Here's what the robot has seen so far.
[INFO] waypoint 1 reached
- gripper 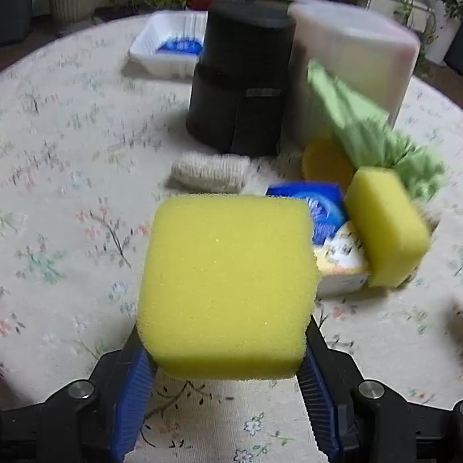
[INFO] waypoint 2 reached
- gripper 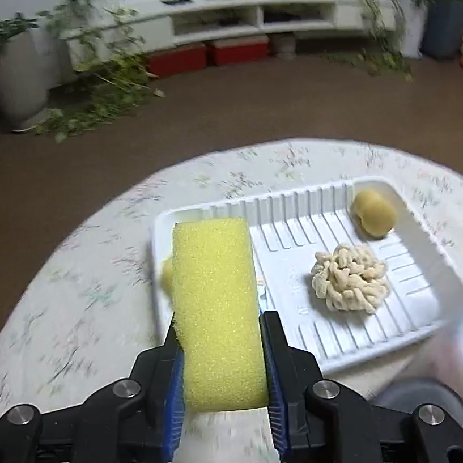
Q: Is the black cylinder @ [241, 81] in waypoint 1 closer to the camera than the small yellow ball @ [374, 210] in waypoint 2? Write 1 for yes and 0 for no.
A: 1
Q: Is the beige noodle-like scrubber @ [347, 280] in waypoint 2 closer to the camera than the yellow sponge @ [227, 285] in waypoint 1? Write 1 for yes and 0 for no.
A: 0
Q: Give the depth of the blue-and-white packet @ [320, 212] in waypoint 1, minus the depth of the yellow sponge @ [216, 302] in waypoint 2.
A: 12.0 cm
